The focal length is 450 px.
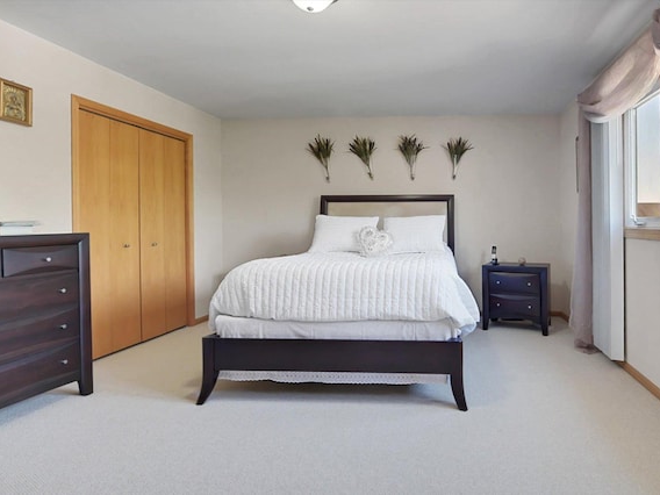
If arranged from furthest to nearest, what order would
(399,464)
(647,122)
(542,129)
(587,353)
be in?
(542,129)
(587,353)
(647,122)
(399,464)

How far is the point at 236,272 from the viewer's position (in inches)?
111

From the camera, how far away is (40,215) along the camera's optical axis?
3.08 metres

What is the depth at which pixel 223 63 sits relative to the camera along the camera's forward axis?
348 centimetres

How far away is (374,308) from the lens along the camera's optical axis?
2.60 m

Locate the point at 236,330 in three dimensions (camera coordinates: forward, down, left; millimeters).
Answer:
(2716, 497, 560)

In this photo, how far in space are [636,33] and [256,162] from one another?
3.76 metres

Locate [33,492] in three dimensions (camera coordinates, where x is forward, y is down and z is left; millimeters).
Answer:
(1782, 959, 1165)

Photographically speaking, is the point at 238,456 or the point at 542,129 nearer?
the point at 238,456

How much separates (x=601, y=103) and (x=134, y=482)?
350 centimetres

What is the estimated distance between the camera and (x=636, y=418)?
236 centimetres

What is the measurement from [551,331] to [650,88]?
2373 millimetres

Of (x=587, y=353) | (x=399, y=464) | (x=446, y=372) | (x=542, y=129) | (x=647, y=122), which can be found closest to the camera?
(x=399, y=464)

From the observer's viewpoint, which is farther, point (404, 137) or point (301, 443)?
point (404, 137)

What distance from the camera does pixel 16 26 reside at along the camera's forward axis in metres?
2.89

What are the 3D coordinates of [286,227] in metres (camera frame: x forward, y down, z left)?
(5.33, -0.24, 0.51)

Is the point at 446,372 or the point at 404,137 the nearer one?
the point at 446,372

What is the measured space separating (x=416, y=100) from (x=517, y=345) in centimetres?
248

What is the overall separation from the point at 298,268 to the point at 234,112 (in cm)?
288

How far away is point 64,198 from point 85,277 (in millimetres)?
792

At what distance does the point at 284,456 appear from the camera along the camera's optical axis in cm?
204

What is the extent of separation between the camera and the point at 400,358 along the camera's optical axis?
2.58 m

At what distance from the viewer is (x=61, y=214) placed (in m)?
3.25
